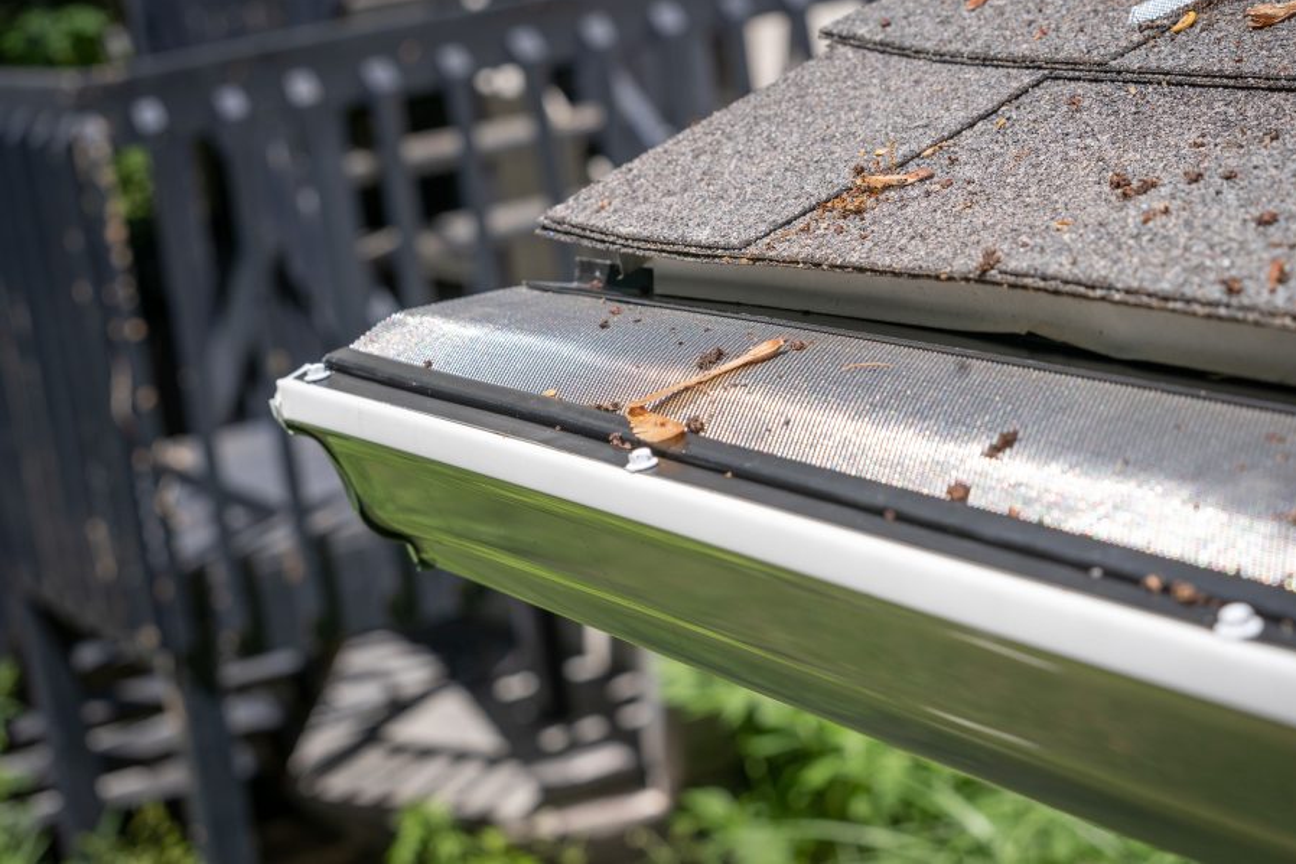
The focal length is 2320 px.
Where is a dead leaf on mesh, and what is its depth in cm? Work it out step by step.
Location: (673, 427)
Edge pixels: (631, 430), (782, 336)
Apparent span = √((782 − 631)² + (430 − 336)²) = 178 px
True span ≈ 4.3 cm
Distance = focal length × true span ÷ apparent span = 2320 × 4.3 ÷ 178 = 56.0 cm
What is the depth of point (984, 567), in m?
0.489
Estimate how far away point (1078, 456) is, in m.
0.516
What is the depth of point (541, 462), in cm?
56.5
